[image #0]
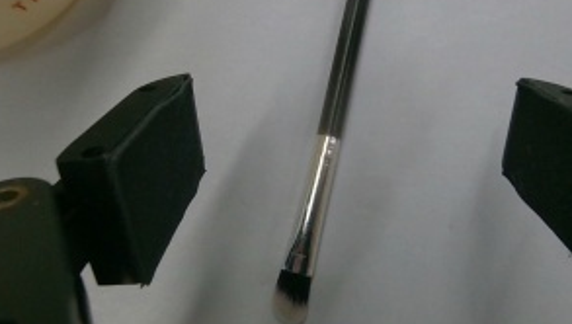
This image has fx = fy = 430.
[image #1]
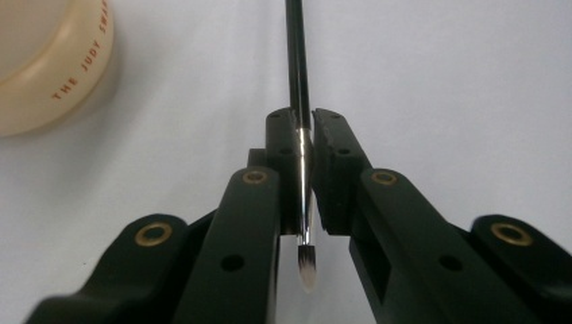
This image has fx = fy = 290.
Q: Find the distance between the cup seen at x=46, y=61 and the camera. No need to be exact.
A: 11 centimeters
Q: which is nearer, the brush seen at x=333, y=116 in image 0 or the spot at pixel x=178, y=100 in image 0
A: the spot at pixel x=178, y=100 in image 0
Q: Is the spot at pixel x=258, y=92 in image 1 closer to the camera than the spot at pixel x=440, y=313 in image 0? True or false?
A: false
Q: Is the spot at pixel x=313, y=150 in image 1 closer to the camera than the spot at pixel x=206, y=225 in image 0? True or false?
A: true
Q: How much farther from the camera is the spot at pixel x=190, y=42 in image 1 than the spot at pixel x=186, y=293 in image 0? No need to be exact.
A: 3 centimeters
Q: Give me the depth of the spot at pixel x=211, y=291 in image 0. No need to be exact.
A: 13 centimeters
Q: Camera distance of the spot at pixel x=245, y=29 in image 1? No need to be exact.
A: 16 centimeters
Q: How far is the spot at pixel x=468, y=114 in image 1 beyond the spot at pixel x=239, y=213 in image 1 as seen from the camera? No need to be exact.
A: 9 centimeters
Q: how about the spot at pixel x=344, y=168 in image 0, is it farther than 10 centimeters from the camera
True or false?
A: true
